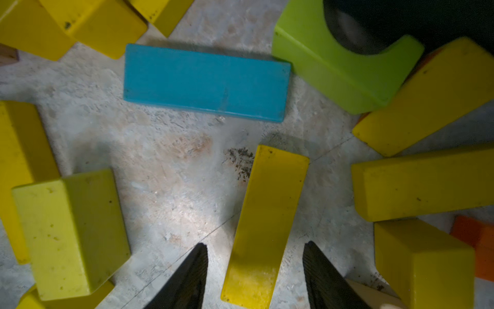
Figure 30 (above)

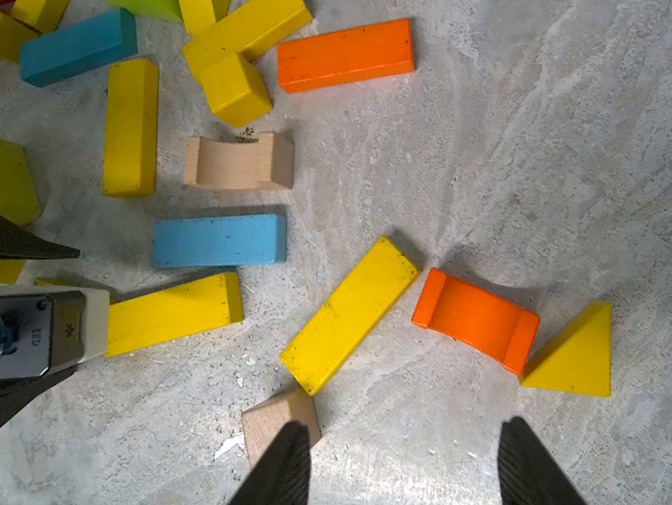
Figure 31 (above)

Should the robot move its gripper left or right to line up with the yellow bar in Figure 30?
right
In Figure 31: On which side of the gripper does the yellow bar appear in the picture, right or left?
left
